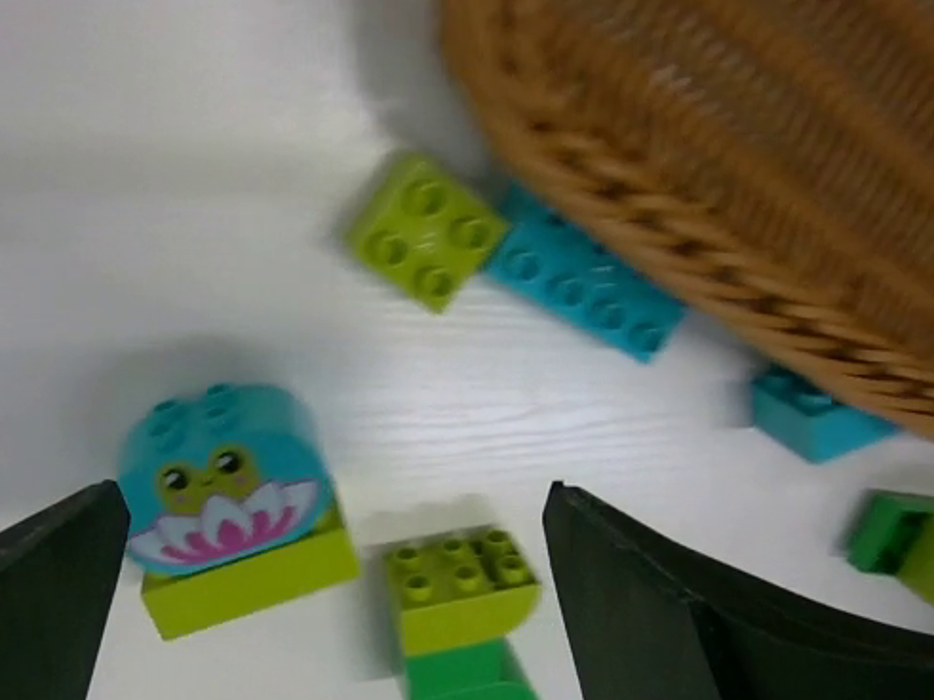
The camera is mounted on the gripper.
Prompt: Turn this photo 90° to the right: does the lime brick seen at <425, 233> end up below or above the blue brick seen at <801, 415>?
Response: above

Prompt: Suppose the blue brick seen at <801, 415> gets packed so it sits right over the lime brick seen at <425, 233>. In the photo, does the blue brick seen at <801, 415> move right or left?
Response: left

